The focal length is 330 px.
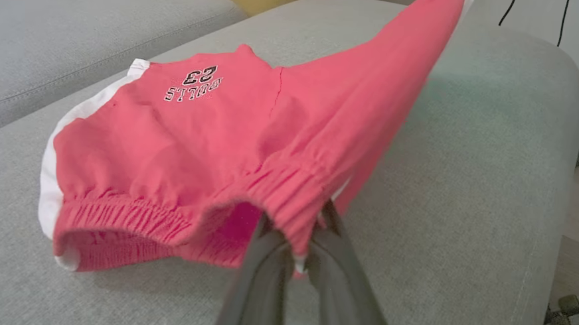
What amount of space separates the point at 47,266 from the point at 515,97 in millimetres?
428

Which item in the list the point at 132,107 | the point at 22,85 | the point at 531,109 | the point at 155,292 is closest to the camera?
the point at 155,292

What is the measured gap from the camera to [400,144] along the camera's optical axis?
0.878 ft

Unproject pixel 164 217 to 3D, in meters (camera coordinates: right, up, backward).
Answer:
(-0.064, -0.028, -0.168)

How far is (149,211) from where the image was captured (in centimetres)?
17.0

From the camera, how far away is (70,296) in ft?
0.604

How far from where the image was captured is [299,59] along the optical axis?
41.1 centimetres

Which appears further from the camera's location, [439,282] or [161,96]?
[161,96]

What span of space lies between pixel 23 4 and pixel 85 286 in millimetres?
839

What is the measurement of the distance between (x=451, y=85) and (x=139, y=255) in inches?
12.97

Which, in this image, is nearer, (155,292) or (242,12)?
(155,292)

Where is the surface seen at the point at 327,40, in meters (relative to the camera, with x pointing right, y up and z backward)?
(0.054, 0.171, -0.453)

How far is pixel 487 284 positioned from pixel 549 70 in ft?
1.089

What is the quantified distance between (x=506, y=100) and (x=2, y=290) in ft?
1.442

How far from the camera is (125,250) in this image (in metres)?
0.195

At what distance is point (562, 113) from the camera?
320 millimetres

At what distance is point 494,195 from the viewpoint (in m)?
0.236

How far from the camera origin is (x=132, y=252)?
196 millimetres

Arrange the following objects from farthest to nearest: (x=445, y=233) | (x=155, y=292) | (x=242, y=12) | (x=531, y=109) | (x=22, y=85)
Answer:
(x=242, y=12), (x=22, y=85), (x=531, y=109), (x=445, y=233), (x=155, y=292)

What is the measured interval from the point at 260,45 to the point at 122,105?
0.233 m

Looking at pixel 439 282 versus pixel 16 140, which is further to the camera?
pixel 16 140

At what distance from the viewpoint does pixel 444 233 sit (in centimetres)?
21.1

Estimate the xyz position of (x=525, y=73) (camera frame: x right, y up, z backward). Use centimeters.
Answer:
(27.9, 10.6, -37.0)
